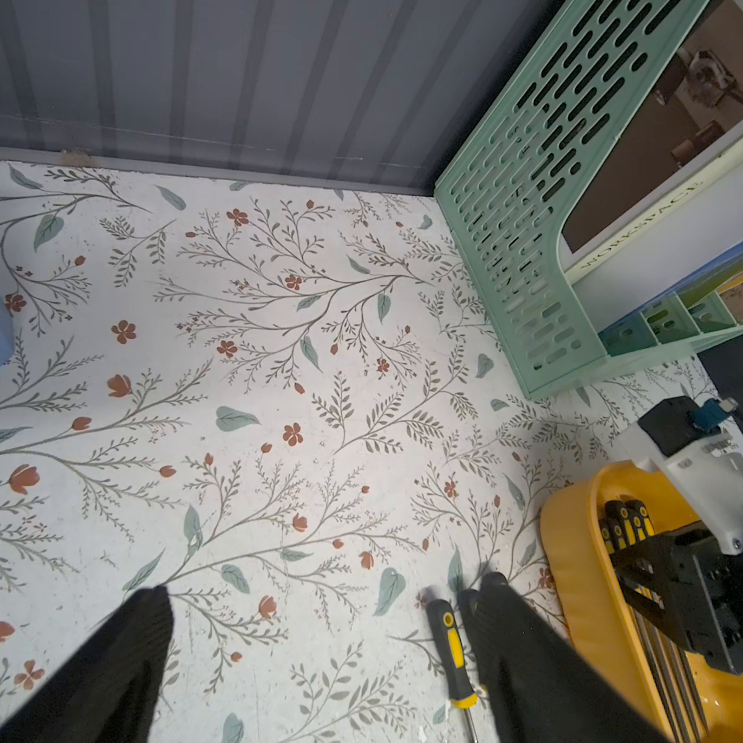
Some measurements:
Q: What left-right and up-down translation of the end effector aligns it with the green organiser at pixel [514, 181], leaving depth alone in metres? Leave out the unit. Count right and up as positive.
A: (0.184, 0.060)
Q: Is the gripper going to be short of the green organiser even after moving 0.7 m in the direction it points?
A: no
